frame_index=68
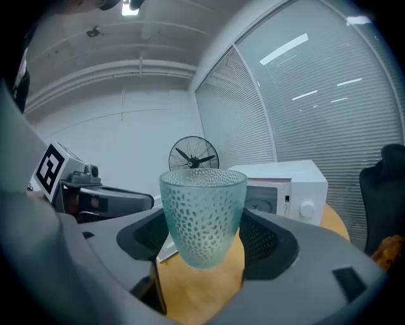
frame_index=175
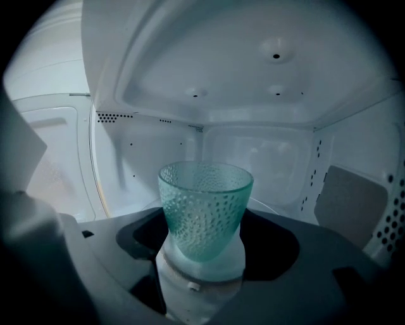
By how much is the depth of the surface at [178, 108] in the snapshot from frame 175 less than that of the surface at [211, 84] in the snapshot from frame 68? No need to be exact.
105 cm
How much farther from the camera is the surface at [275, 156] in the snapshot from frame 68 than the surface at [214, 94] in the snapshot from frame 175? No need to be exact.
60 cm
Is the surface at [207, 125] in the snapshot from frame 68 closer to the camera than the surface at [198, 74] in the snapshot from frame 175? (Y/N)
N
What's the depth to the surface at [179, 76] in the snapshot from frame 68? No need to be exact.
143 cm
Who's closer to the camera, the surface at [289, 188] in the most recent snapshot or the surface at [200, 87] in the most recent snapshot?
the surface at [200, 87] in the most recent snapshot
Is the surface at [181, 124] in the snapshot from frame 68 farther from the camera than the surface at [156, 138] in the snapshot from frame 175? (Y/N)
Y
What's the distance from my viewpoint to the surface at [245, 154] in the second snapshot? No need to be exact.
23 cm
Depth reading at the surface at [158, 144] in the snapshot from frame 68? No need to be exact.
153 cm
